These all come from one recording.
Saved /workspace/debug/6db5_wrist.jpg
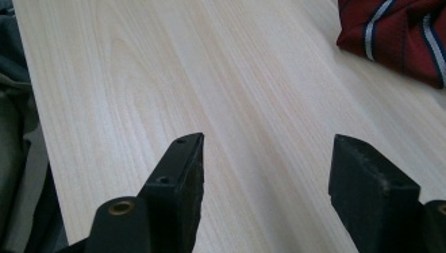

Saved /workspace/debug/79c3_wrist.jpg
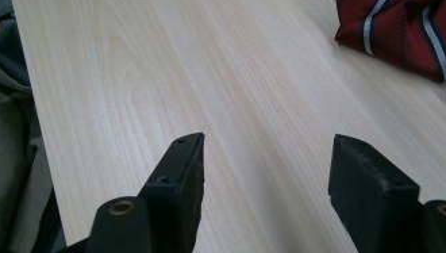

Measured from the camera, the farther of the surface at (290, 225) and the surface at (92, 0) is the surface at (92, 0).
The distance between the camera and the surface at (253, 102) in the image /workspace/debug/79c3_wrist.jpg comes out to 7.1 inches.
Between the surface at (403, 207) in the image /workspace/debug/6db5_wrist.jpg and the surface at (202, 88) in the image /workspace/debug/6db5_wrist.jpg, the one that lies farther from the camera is the surface at (202, 88) in the image /workspace/debug/6db5_wrist.jpg.
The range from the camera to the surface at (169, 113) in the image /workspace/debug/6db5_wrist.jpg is 7.6 inches.
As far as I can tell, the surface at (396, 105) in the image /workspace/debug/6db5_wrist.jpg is 6.5 inches from the camera.
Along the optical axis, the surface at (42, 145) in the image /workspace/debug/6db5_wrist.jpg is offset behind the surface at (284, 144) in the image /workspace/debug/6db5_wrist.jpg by 4.1 inches.
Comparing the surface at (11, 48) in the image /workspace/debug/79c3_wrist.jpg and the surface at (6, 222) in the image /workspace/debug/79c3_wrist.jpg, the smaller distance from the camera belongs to the surface at (6, 222) in the image /workspace/debug/79c3_wrist.jpg.
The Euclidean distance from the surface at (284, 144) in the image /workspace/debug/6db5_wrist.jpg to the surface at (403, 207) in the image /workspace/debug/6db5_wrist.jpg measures 4.1 inches.
